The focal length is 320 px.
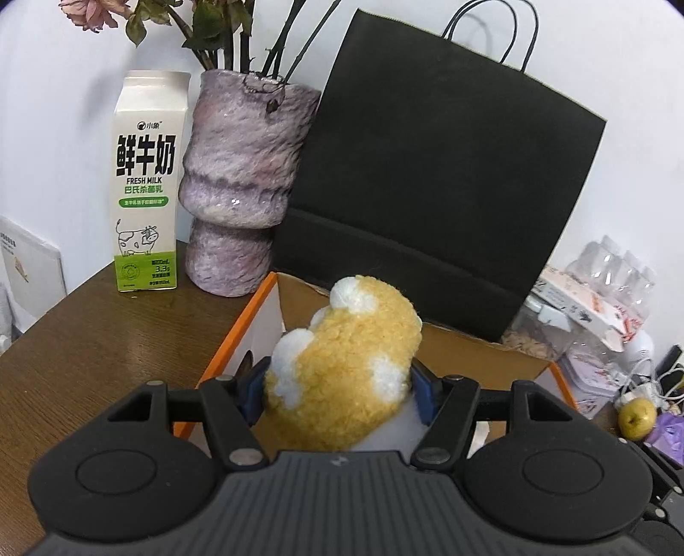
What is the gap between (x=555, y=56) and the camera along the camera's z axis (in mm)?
247

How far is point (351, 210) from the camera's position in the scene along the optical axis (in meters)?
0.282

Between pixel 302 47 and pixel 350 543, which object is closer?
pixel 350 543

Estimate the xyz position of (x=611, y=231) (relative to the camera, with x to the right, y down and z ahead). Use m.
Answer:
(0.395, -0.078, 0.335)

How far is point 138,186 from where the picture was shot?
247mm

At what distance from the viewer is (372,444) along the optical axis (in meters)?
0.104

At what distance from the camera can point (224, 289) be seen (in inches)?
13.51

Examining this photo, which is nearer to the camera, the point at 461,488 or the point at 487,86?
the point at 461,488

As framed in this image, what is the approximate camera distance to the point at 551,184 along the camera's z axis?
22.9cm

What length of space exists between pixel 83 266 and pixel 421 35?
71.9 centimetres

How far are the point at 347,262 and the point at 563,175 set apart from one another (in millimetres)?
221

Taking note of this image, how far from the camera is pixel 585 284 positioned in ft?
1.152

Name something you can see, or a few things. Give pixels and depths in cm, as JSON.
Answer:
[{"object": "open cardboard box", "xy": [483, 355], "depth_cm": 30.6}, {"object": "black paper bag", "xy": [436, 179], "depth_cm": 25.6}, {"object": "milk carton", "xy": [145, 184], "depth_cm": 25.0}]

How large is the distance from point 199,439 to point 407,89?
290 mm

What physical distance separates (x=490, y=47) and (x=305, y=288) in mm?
352

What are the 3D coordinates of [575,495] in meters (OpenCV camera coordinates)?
(0.044, 0.039, 0.037)

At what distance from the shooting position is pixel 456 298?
29.8cm

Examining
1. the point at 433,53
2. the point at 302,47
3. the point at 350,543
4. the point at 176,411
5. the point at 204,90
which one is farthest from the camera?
the point at 302,47
